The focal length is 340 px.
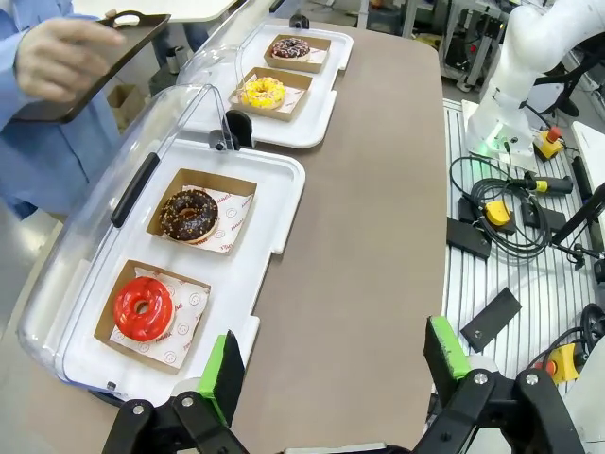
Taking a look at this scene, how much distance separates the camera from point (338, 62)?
731 millimetres

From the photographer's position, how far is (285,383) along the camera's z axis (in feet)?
1.373

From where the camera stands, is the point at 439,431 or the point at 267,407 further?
the point at 267,407

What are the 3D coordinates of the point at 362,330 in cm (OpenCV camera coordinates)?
(8.4, 13.6, 45.8)

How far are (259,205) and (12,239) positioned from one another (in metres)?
1.799

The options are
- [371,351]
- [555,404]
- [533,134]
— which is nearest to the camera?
[555,404]

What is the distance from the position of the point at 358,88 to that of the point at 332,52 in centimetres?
15.1

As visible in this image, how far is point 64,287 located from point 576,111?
3254mm

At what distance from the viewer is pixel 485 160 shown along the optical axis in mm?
816

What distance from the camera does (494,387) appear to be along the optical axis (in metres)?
0.090

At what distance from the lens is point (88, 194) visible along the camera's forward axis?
36.2cm

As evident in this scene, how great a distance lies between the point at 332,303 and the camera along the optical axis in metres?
0.477

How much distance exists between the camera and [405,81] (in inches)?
29.50

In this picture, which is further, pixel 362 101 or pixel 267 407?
pixel 362 101

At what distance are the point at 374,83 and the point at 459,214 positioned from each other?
0.358m

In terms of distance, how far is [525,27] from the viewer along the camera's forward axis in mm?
541

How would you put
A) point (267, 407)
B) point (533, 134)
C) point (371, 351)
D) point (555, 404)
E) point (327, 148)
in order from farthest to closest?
point (533, 134) > point (327, 148) > point (371, 351) > point (267, 407) > point (555, 404)

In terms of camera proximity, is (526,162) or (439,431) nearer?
(439,431)

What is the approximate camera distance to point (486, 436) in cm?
42.2

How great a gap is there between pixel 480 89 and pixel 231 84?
2303 mm

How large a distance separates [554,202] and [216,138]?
0.852 m

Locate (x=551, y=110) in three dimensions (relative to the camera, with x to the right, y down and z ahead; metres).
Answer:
(1.614, -0.787, 1.704)

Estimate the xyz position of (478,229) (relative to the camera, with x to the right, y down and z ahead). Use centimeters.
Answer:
(39.3, -0.6, 69.5)
